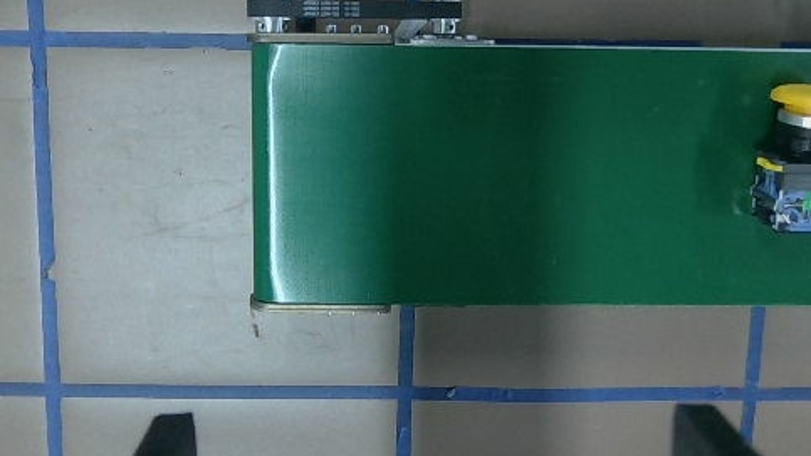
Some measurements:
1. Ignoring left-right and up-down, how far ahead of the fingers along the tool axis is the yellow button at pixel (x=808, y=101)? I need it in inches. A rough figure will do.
11
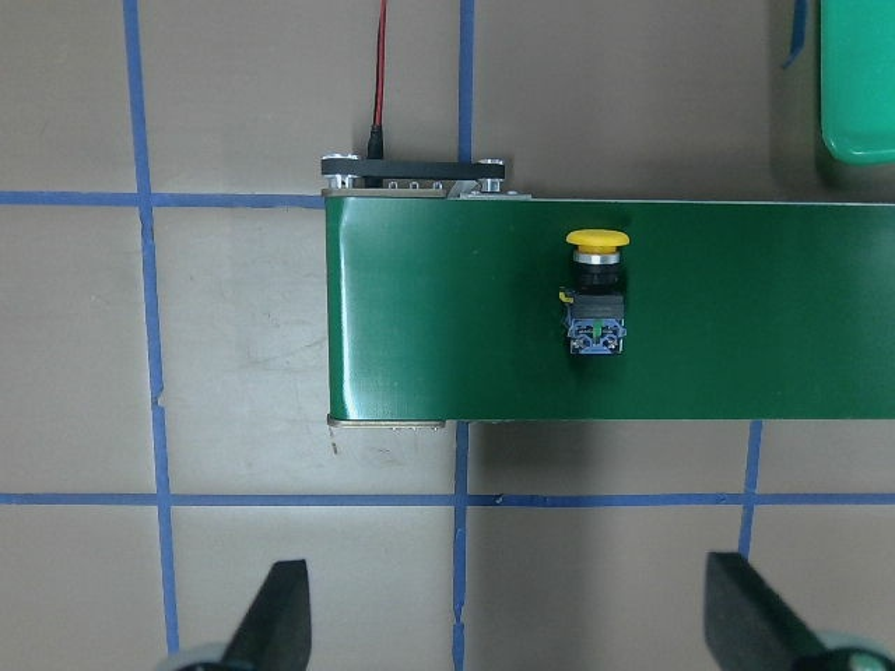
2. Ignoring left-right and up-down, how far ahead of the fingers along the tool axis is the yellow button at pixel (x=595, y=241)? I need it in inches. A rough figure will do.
11
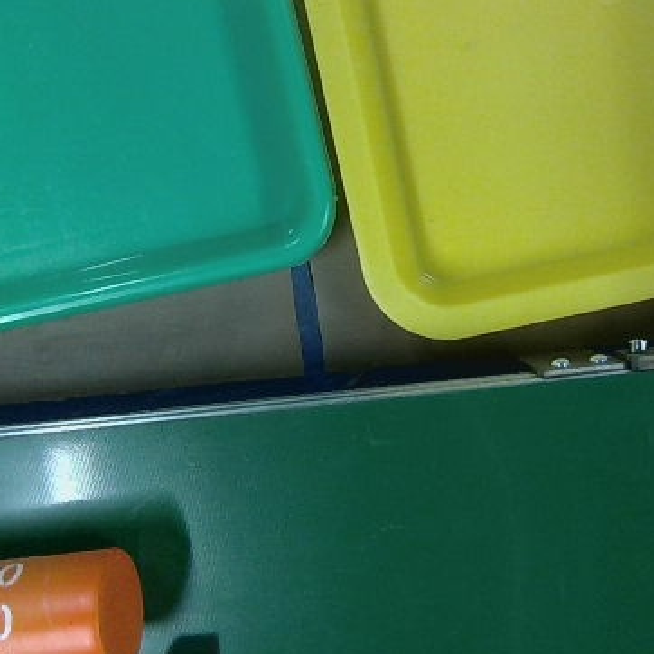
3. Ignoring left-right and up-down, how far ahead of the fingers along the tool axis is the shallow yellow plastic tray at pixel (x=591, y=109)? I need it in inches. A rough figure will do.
9
